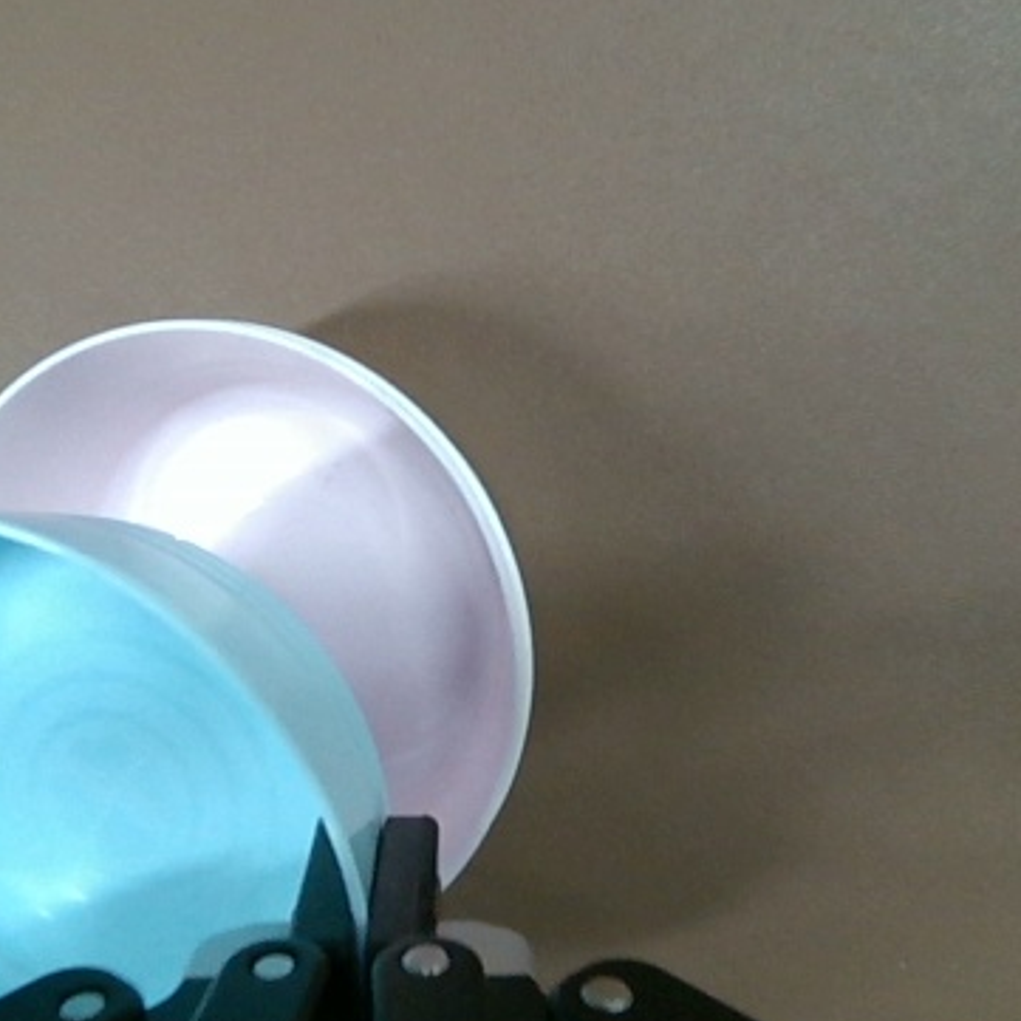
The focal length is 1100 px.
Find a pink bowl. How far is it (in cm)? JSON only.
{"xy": [346, 547], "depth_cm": 22.7}
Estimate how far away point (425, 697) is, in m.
0.225
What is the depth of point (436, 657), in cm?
22.3
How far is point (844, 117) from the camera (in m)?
0.201
